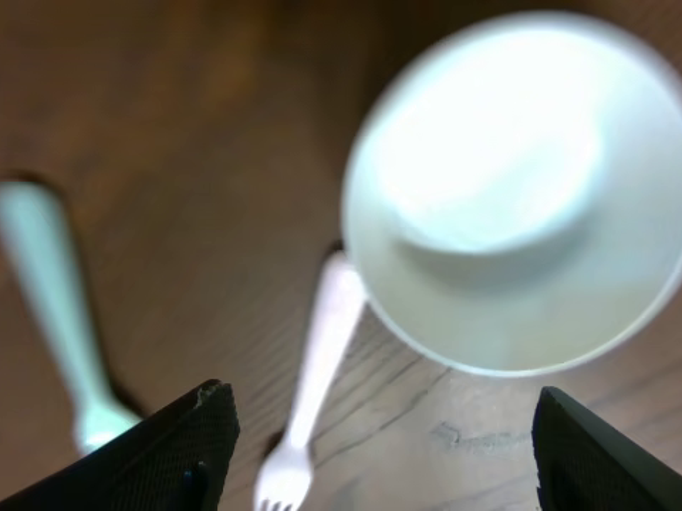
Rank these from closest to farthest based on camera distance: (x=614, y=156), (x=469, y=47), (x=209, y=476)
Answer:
(x=209, y=476) → (x=469, y=47) → (x=614, y=156)

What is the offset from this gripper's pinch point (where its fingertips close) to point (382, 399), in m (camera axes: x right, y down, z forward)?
(0.013, 0.037, 0.132)

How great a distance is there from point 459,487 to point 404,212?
0.152 meters

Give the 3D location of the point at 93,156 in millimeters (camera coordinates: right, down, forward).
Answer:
(-105, -42, 204)

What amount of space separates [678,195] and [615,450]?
0.392 feet

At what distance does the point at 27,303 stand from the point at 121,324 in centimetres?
4.4

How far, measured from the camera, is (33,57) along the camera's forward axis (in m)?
0.195

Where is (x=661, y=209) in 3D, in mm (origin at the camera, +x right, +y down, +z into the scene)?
(113, -16, 153)

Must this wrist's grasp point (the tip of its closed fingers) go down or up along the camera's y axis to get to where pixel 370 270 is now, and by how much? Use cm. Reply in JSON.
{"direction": "up", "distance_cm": 2.9}

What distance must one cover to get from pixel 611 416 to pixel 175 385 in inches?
8.55

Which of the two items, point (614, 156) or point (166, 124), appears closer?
point (614, 156)

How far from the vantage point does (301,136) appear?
0.637 ft

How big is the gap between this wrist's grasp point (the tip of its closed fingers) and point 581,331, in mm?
111

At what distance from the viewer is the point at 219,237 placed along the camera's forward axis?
8.25 inches

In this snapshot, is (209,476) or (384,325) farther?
(384,325)

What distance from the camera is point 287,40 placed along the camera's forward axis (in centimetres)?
18.4

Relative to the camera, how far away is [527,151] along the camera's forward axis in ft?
0.602

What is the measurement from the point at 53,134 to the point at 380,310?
15.7 cm

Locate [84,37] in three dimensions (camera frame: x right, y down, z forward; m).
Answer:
(-0.102, -0.087, 0.191)

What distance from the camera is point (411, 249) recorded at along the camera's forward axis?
19.3 centimetres

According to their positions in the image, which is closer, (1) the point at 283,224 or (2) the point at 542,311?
(2) the point at 542,311

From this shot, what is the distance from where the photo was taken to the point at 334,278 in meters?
0.205

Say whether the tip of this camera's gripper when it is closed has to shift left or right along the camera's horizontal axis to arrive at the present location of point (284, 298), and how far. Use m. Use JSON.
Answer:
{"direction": "left", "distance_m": 0.033}

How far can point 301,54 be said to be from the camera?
0.607ft

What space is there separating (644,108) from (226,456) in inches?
6.46

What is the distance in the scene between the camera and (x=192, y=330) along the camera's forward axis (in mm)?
224

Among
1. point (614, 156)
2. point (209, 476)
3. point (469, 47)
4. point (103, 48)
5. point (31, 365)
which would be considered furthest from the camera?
point (31, 365)
